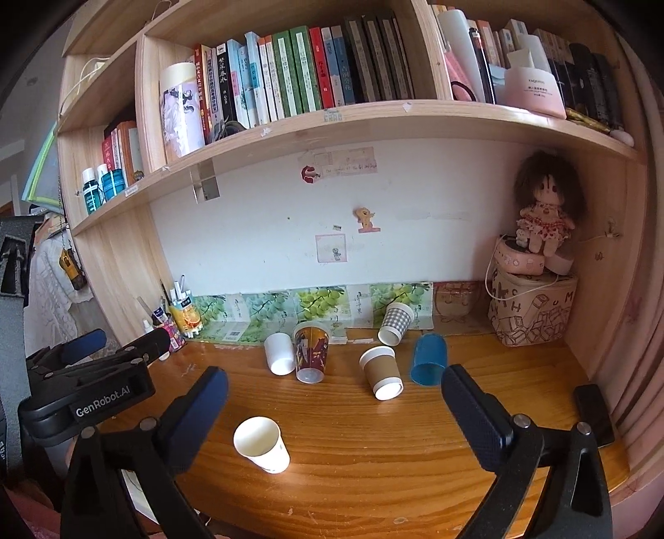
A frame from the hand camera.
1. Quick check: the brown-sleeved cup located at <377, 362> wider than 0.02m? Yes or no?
yes
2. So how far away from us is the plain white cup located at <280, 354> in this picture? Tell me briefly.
About 0.526m.
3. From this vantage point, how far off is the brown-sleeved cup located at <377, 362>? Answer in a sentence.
The camera is 0.451m from the brown-sleeved cup located at <377, 362>.
